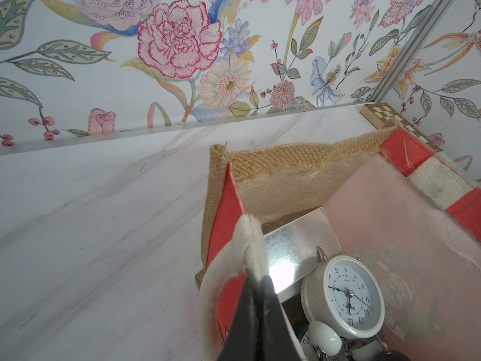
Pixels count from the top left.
Width across the white clock, please. Answer in metres. Tell me briefly. Around 0.08 meters, I'd say.
What depth would a depth sensor at the camera report for the white clock in metres? Tell me briefly. 0.22 meters from the camera.
